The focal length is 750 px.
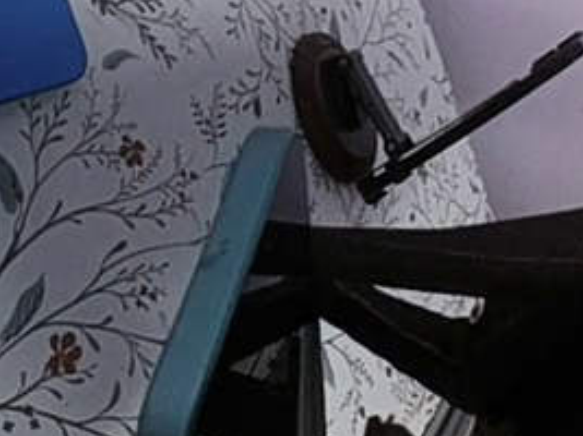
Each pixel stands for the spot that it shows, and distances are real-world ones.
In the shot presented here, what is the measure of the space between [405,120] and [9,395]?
0.394 meters

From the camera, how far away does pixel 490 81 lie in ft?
2.305

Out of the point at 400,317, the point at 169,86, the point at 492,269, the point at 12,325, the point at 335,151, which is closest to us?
the point at 492,269

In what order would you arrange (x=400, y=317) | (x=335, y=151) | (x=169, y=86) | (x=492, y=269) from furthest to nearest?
(x=335, y=151), (x=169, y=86), (x=400, y=317), (x=492, y=269)

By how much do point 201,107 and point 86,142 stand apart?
7.8 centimetres

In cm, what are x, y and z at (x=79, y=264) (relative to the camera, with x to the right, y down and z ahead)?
(-7.3, 1.7, 25.4)

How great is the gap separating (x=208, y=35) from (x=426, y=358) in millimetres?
216

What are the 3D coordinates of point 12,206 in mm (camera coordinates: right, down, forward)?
(-91, -3, 233)

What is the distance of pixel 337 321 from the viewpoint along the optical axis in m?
0.181

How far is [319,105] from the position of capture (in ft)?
1.358

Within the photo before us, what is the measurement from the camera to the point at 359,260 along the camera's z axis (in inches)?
6.49

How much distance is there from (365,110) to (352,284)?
27.9 centimetres

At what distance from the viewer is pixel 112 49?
0.289 metres

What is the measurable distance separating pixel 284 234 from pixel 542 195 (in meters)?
0.610

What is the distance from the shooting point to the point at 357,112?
0.443 m

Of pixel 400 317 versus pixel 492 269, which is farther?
pixel 400 317

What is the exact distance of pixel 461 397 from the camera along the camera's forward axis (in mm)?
197

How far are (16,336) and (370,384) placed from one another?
0.244 m

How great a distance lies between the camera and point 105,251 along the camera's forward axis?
0.267 meters

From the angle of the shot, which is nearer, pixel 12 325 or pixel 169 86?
pixel 12 325

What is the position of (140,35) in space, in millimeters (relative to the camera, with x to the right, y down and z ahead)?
(-64, -78, 307)

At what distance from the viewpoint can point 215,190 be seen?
0.331 m

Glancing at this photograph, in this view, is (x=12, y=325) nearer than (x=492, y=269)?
No
